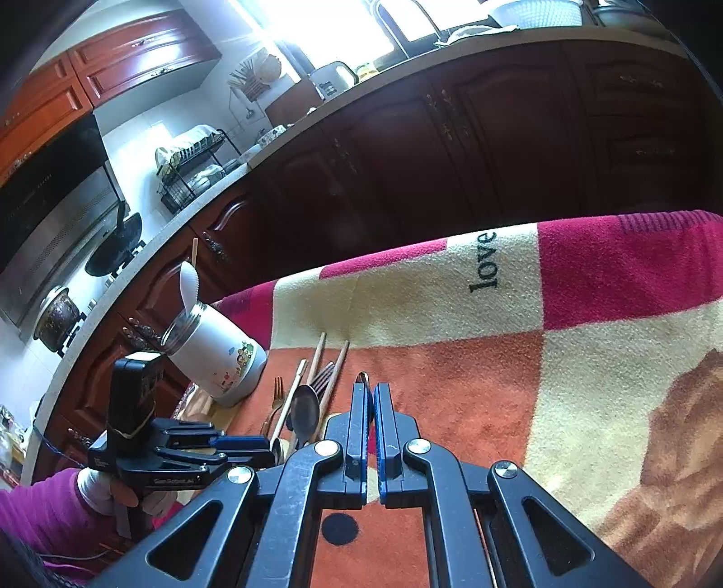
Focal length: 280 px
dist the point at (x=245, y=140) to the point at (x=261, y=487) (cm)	202.2
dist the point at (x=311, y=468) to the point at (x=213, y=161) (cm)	188.3
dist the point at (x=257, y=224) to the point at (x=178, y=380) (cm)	70.0
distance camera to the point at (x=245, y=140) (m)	1.452
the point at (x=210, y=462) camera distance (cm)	18.0
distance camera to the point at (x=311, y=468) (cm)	7.0
